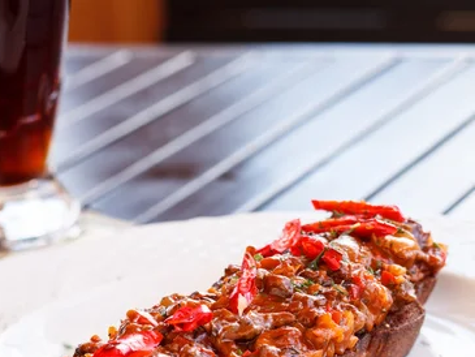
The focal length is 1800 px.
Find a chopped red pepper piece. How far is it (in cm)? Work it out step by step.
Pixel: (361, 209)
Opposite edges: (312, 202), (406, 219)
Apparent span = sqrt((406 - 312)^2 + (219 - 202)^2) = 96 px
Physical span: about 3.7 cm
Depth = focal length * physical span / apparent span = 1800 * 3.7 / 96 = 69.4 cm
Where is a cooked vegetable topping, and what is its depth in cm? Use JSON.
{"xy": [264, 310], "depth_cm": 63.3}
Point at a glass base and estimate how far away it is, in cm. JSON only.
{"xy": [9, 218], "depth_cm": 89.3}
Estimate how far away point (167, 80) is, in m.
1.18
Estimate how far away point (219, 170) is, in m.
0.98
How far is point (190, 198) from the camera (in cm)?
93.5
